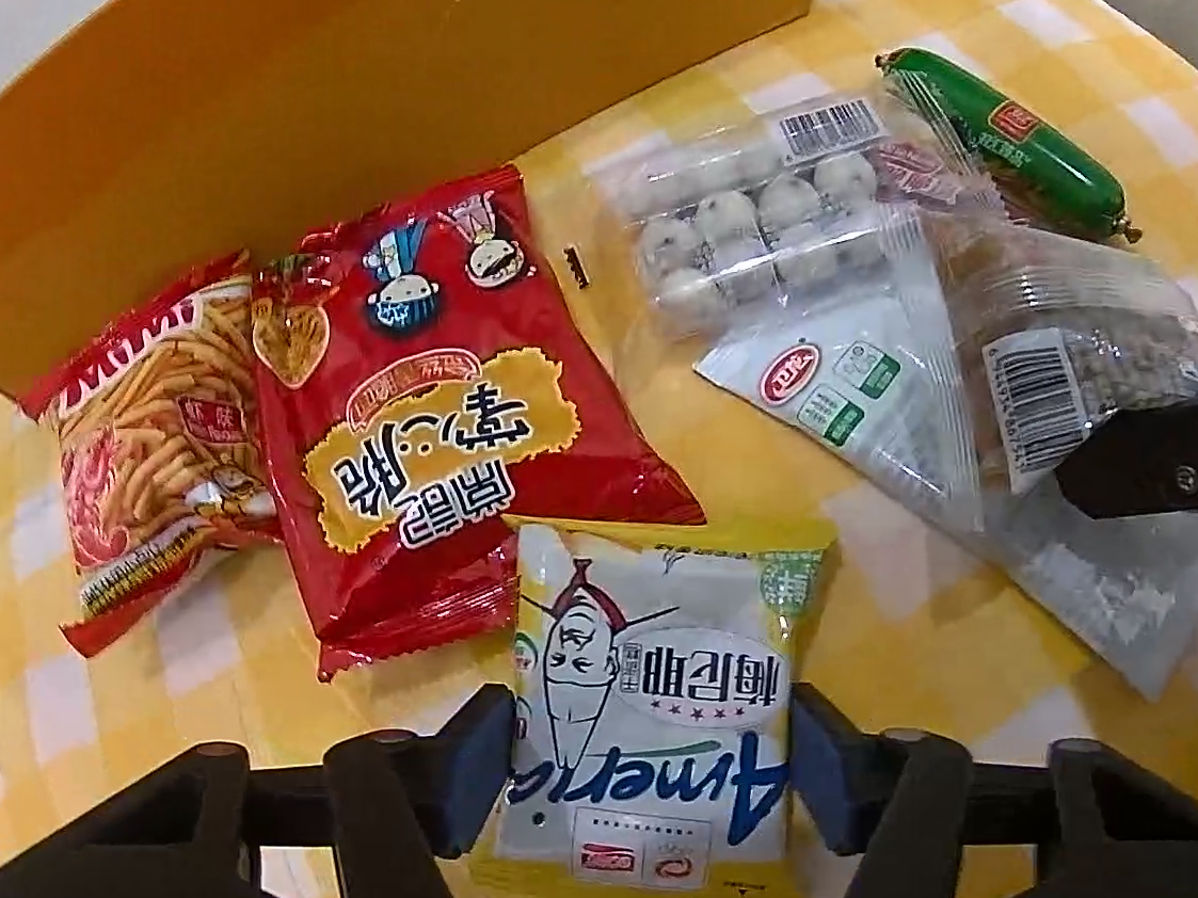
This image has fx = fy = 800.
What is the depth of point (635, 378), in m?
0.196
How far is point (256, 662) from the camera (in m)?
0.182
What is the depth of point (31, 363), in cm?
17.2
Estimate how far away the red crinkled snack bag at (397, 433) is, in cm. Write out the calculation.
Actual size ≈ 7.9 cm
Endpoints: (271, 482), (596, 358)
Size in pixels = sqrt((596 - 271)^2 + (482 - 358)^2) = 348 px
Distance = focal length * actual size / size in pixels = 800 * 7.9 / 348 = 18.2 cm
